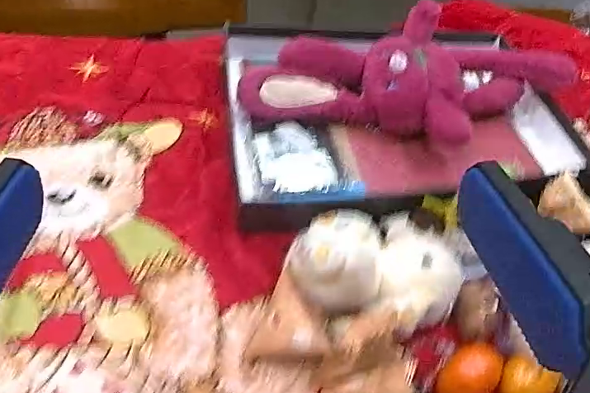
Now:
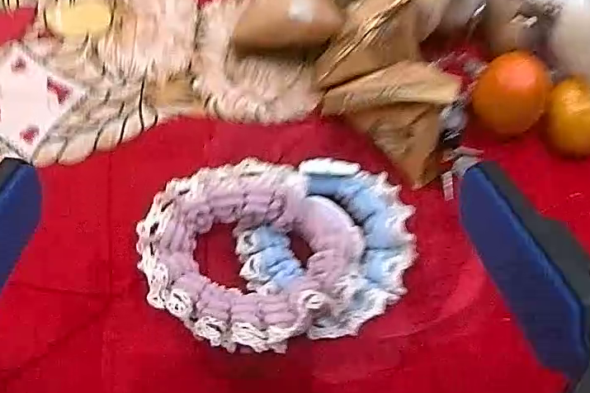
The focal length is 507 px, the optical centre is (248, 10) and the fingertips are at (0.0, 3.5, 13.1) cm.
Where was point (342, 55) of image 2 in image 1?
[333, 368]
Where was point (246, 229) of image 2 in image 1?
out of view
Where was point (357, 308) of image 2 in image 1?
out of view
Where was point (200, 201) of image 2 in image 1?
out of view
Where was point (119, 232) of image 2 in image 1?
out of view
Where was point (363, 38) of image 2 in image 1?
[350, 359]
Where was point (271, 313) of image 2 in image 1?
out of view
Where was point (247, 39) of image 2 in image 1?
[258, 350]
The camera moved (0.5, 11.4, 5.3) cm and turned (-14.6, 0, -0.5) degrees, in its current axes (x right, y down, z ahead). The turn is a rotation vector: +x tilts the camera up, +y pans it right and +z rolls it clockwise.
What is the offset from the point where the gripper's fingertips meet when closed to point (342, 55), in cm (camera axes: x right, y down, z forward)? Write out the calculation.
Match in image 1: (333, 368)
Lens distortion: too large to triangulate
Depth by eye ≈ 21.2 cm
Right of the camera = (x - centre x) · depth / focal length = (342 - 248) · 21.2 / 507 = 3.9 cm
Down from the camera = (y - centre y) · depth / focal length = (55 - 10) · 21.2 / 507 = 1.9 cm
From the fingertips = (right, down, depth) - fingertips = (3.9, 1.9, 21.2) - (0.0, 3.5, 13.1) = (3.9, -1.6, 8.1) cm
Would the fingertips close on that exact spot? no
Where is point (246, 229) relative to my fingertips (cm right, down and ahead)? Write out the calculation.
Match in image 1: out of view, so can't triangulate
Depth by eye ≈ 16.3 cm
Right of the camera ≈ -0.1 cm
Down from the camera ≈ 7.5 cm
From the fingertips = (right, down, depth) - fingertips = (-0.1, 7.5, 16.3) - (0.0, 3.5, 13.1) = (-0.1, 4.0, 3.2) cm
Would the fingertips close on that exact spot? no
